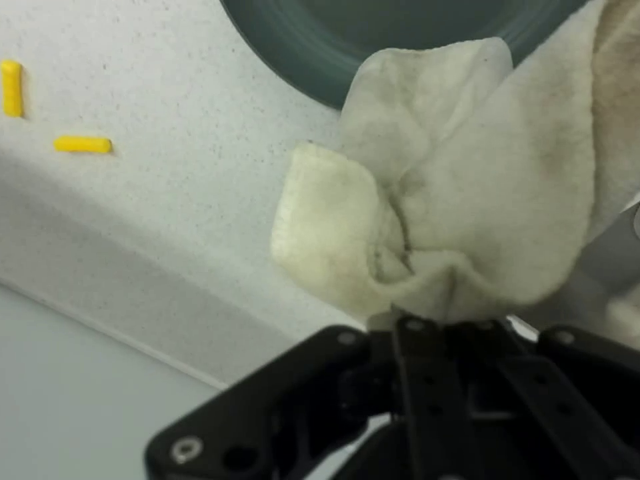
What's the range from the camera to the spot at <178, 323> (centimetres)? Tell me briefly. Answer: The depth is 54.3 centimeters.
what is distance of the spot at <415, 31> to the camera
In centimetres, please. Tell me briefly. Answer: Its depth is about 35.1 centimeters.
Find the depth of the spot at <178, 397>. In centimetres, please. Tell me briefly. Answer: It's about 50.3 centimeters away.
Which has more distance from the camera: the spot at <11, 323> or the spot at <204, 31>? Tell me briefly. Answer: the spot at <11, 323>
